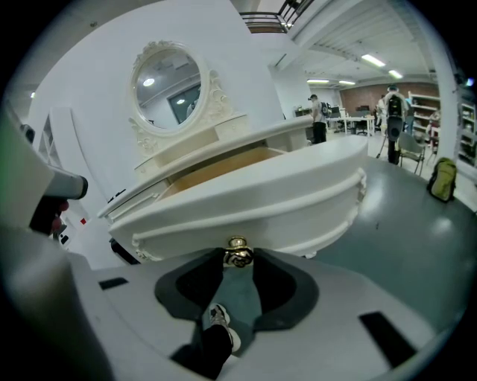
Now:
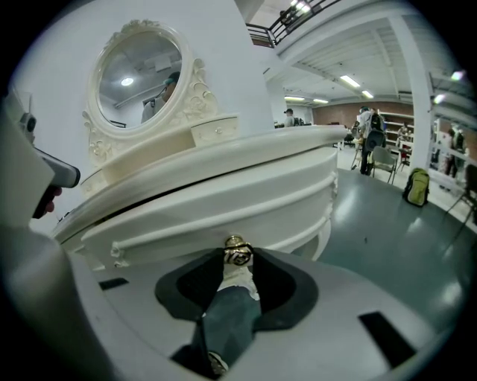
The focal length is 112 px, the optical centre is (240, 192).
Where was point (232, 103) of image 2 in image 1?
[244, 102]
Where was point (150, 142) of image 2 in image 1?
[188, 138]
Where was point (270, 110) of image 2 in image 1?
[278, 104]
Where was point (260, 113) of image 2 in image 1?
[269, 106]
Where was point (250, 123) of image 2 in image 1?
[261, 116]
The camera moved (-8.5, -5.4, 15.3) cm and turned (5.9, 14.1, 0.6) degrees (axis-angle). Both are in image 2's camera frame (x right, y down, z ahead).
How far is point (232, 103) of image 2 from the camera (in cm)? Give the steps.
Match in image 1: (244, 102)
Lens distortion: too large to triangulate
Estimated depth ≈ 45.5 cm
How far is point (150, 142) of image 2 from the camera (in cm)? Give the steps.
Match in image 1: (188, 138)
Lens distortion: too large to triangulate
Estimated depth ≈ 30.1 cm
